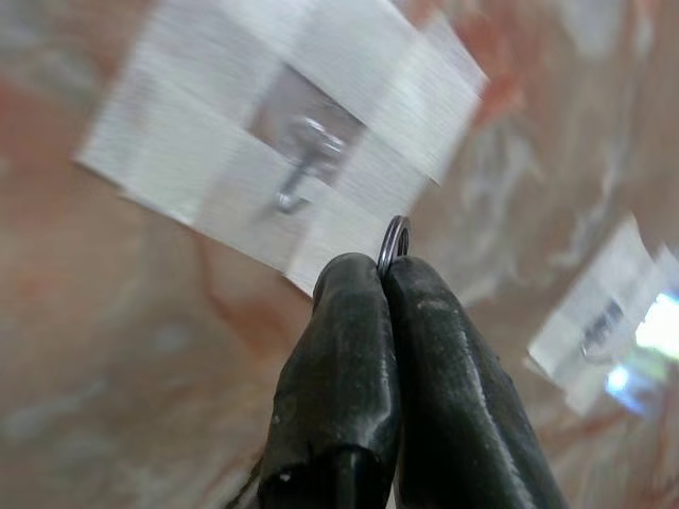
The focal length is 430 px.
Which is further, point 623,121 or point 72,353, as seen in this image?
point 623,121

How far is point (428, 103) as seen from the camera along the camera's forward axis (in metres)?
0.150

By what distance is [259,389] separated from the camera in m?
0.167

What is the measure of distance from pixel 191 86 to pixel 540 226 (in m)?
0.161

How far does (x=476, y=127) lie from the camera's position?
0.163 meters

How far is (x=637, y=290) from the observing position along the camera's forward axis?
0.835 feet

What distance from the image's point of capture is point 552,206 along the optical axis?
19.8cm

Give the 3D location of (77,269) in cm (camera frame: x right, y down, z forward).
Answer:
(-7.4, 0.5, 12.2)

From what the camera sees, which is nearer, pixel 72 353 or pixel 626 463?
pixel 72 353

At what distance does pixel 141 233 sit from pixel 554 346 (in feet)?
0.721

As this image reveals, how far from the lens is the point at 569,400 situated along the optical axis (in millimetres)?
268

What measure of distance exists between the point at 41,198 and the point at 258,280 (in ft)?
0.218

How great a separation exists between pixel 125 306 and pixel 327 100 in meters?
0.090

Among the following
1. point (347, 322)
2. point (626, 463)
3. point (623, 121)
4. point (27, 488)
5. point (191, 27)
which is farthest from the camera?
point (626, 463)

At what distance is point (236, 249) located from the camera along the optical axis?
0.141 metres

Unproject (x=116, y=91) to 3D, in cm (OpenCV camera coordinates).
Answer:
(-5.8, -4.2, 11.1)

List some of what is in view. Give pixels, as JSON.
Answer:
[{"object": "small metal ring", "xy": [396, 242]}]

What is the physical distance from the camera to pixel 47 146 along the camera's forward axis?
11.0 cm
